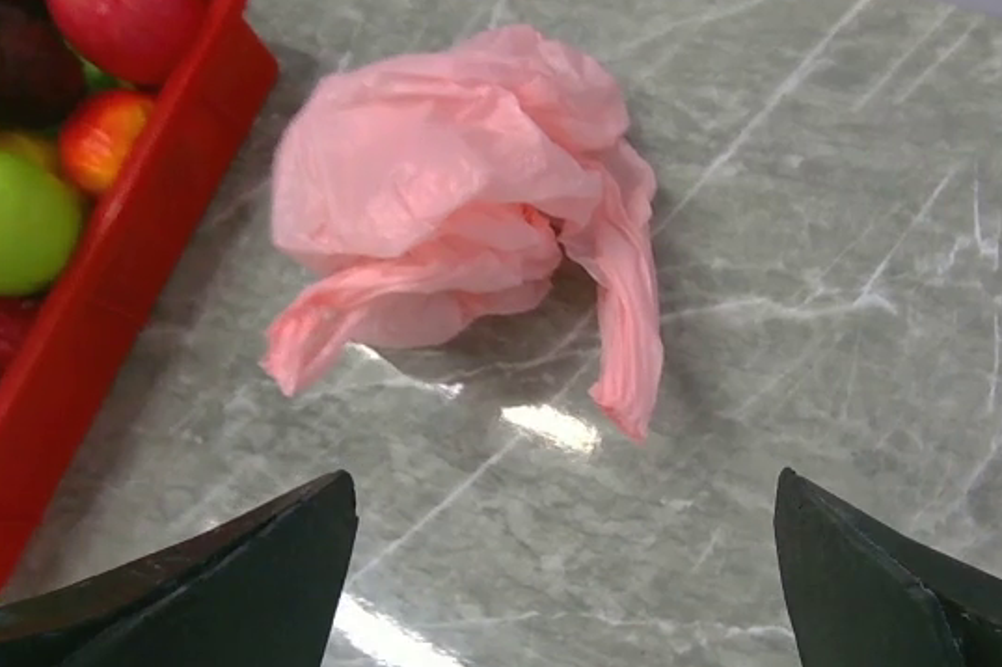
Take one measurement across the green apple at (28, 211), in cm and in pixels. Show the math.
True size ≈ 7.2 cm
Edge pixels: (28, 161), (28, 293)
Size in pixels = 293 − 161 = 132 px
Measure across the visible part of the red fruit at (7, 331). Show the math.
True size ≈ 4.1 cm
Edge pixels: (7, 299), (7, 369)
Size in pixels = 369 − 299 = 70 px
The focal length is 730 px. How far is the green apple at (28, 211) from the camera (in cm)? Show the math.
Depth = focal length × true size ÷ size in pixels = 730 × 7.2 ÷ 132 = 39.8 cm
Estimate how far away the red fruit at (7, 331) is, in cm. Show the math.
Depth = focal length × true size ÷ size in pixels = 730 × 4.1 ÷ 70 = 42.8 cm
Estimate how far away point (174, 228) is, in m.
0.477
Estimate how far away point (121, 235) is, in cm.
43.1
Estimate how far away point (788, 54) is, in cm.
45.4
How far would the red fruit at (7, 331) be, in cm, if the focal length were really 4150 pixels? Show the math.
Depth = focal length × true size ÷ size in pixels = 4150 × 4.1 ÷ 70 = 243.1 cm
